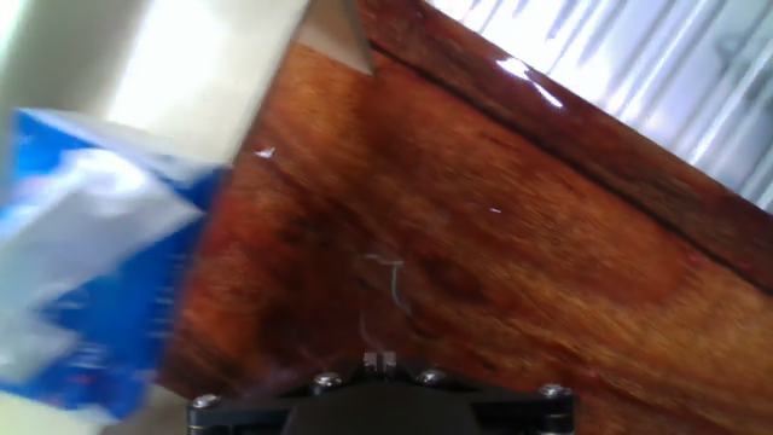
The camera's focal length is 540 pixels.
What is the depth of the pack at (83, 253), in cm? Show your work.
Physical size ≈ 13.0 cm
Endpoints: (36, 399), (123, 135)
Size in the image = √((123 − 36)² + (399 − 135)²) = 278 px
Depth = focal length × physical size ÷ size in the image = 540 × 13.0 ÷ 278 = 25.3 cm
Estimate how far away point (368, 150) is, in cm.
55.2
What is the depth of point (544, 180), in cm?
54.0
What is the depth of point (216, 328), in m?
0.566
